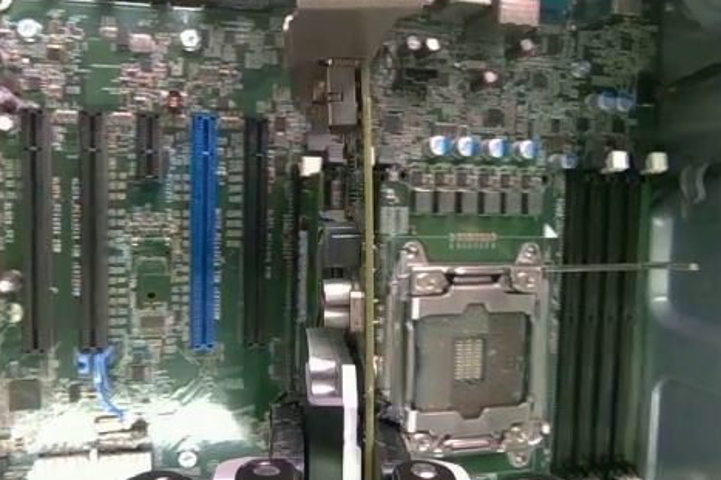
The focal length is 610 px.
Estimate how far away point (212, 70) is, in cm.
23.7
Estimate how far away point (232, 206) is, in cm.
24.1
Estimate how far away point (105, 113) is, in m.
0.230
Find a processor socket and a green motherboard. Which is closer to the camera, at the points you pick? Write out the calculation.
Processor socket: at (468, 354), depth ≈ 26.5 cm
Green motherboard: at (121, 60), depth ≈ 23.0 cm
Depths: 23.0 < 26.5
Closer to the camera: green motherboard
